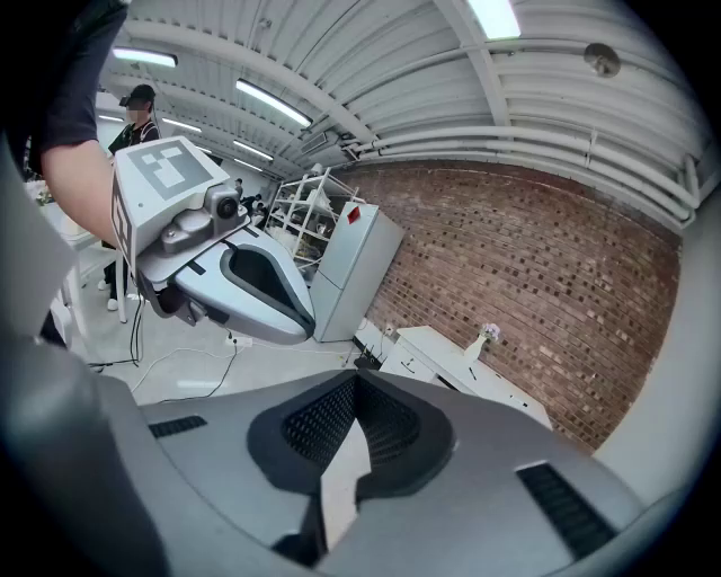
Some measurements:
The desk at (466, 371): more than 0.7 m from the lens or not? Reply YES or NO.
YES.
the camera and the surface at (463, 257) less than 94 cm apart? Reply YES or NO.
NO.
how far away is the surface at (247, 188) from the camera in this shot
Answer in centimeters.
509.6 cm.
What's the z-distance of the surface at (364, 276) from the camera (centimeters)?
181.6 cm.
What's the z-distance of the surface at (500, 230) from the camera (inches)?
48.4 in.
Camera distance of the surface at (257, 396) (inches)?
2.4 in.
